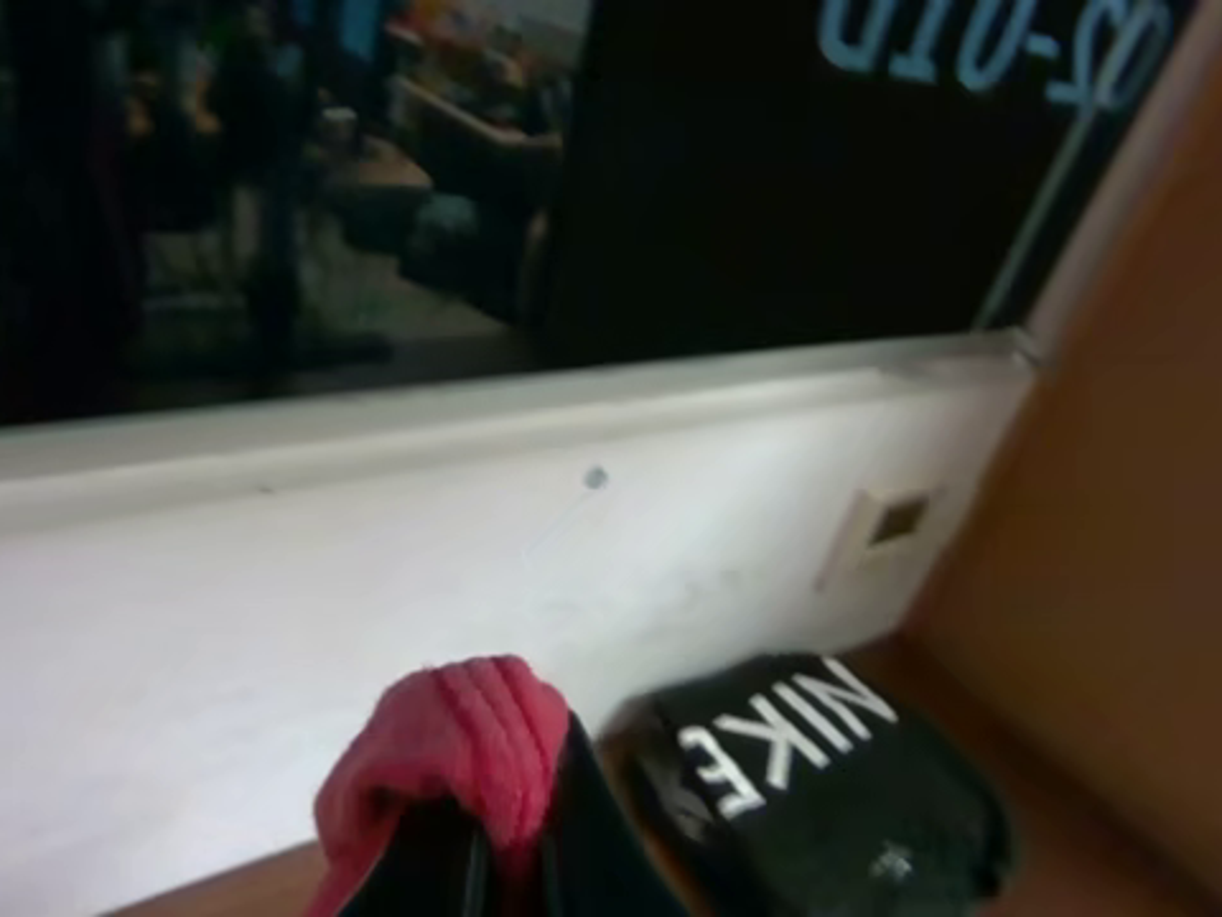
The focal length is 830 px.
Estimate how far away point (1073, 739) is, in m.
0.887
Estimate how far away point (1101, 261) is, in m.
0.815
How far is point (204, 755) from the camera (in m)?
0.559
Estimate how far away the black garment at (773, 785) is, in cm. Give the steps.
True span ≈ 32.2 cm
Endpoints: (637, 785), (986, 785)
Apparent span = 986 - 637 = 349 px
Distance = focal length · true span / apparent span = 830 · 32.2 / 349 = 76.6 cm
